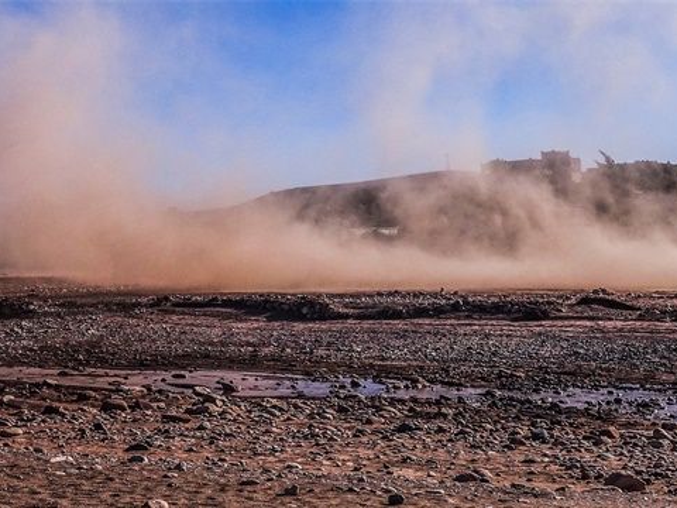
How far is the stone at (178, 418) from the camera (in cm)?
1271.9
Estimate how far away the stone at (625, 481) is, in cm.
876.6
